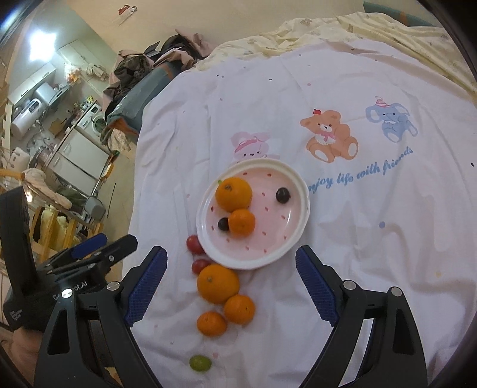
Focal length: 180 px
Suppose the plate @ 280,224 exactly fills one box and the large orange @ 217,283 exactly fills another. Which box holds the large orange @ 217,283, the smaller box or the bigger box? Format: JSON
Answer: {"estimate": "the smaller box"}
In a largest-first ranking, would it be wrong to place the plate @ 280,224 ahead of the large orange @ 217,283? Format: JSON
Answer: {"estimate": "no"}
